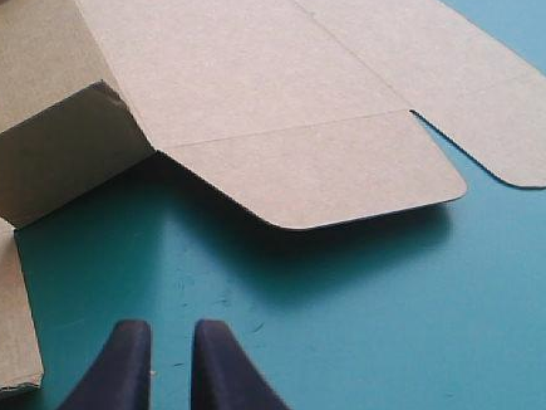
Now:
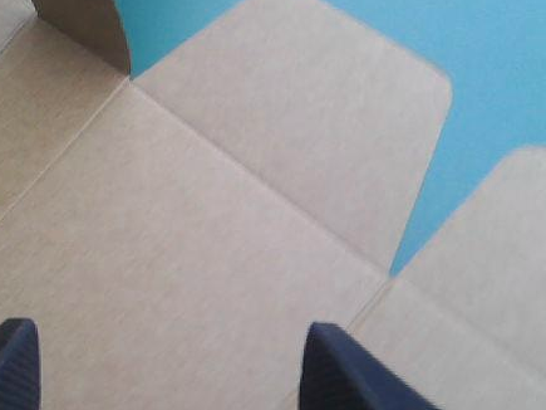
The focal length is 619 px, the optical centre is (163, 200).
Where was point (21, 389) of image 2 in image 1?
on the gripper
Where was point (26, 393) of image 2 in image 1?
on the gripper
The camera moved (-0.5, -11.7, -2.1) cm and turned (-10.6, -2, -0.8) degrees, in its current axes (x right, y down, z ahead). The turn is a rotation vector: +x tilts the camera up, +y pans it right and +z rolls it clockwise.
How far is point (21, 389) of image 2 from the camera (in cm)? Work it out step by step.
In image 1: it moves with the camera, so can't triangulate
Depth: about 10.8 cm
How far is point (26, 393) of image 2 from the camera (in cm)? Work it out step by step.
In image 1: it moves with the camera, so can't triangulate
Depth: about 11.1 cm
